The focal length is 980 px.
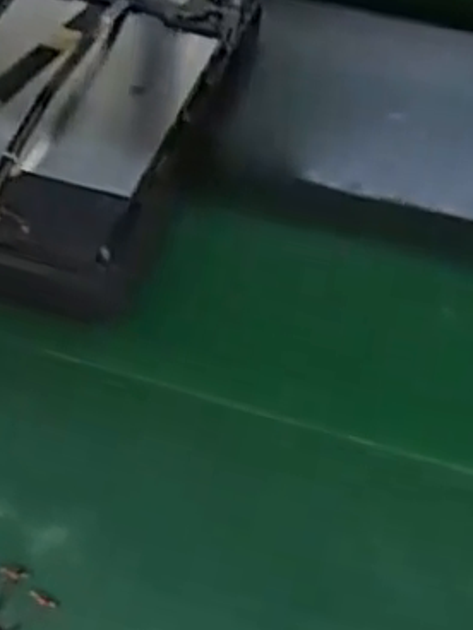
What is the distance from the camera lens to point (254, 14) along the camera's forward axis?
526 millimetres

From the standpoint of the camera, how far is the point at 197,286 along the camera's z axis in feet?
1.426

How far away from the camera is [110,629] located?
1.048ft

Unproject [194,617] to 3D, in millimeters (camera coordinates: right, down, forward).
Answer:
(-14, 105, 330)

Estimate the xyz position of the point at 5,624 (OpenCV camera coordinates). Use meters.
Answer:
(-0.078, 0.104, 0.319)

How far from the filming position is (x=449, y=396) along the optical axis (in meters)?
0.436

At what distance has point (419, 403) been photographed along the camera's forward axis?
0.431 meters

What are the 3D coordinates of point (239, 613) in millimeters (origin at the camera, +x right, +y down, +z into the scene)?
(1, 106, 337)

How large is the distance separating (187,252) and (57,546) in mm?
164

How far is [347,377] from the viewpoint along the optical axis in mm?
431

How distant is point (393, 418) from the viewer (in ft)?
1.391

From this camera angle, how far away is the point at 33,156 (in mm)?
461

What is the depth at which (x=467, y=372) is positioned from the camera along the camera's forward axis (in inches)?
17.55
